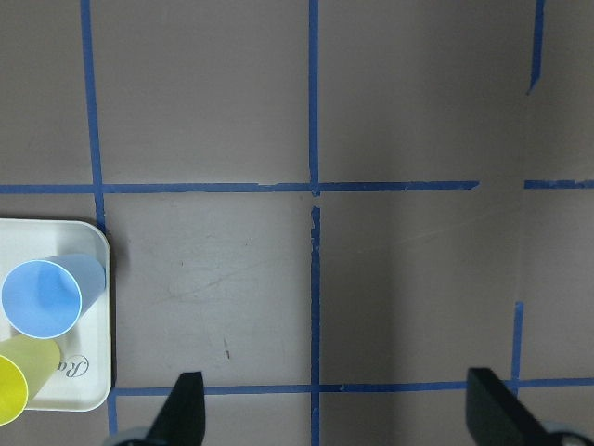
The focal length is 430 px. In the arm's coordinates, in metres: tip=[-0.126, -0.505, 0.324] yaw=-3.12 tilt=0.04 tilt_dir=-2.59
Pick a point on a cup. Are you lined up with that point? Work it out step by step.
Cup: pixel (48, 292)
Spot straight below the gripper: (303, 247)
Error right in the image ≈ -0.277 m
Error up in the image ≈ -0.039 m
Image right, in the arm's axes = (cos(yaw), sin(yaw)) = (cos(-3.12), sin(-3.12)) = (-1.000, -0.022)
Image up, in the arm's axes = (-sin(yaw), cos(yaw)) = (0.022, -1.000)
Move = error right × image right + error up × image up = -0.277 × (-1.000, -0.022) + (-0.039) × (0.022, -1.000) = (0.276, 0.045) m
Target = tip + move = (-0.126, -0.505) + (0.276, 0.045) = (0.150, -0.460) m
Length of the move = √(0.276² + 0.045²) = 0.280 m
Lined up (within 0.02 m)? 0.280 ≥ 0.02, so no
